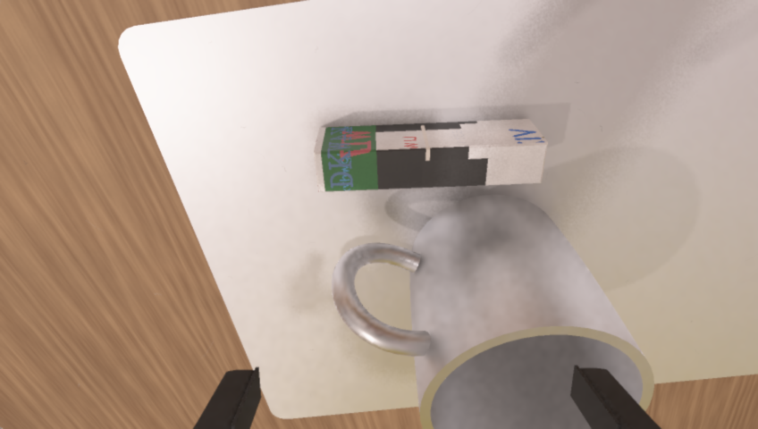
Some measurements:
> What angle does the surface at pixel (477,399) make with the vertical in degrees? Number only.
1
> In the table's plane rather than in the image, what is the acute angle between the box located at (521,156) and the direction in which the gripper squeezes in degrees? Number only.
3
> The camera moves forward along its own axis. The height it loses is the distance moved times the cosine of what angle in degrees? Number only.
33
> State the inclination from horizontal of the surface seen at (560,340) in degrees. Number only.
88
